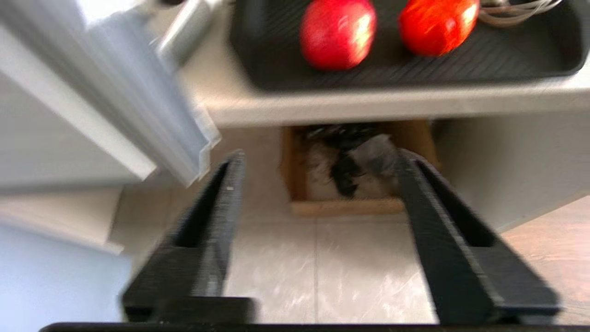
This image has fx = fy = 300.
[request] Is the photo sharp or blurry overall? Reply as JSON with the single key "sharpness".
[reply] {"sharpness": "blurry"}
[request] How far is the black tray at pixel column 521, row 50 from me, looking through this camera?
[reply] 35 cm
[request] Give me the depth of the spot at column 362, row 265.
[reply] 108 cm
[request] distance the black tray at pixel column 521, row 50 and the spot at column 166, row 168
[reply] 45 cm
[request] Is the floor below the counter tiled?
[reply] Yes, it is tiled.
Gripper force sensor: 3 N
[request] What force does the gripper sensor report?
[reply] 3 N
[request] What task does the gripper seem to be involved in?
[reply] Probably picking or placing fruit-like items
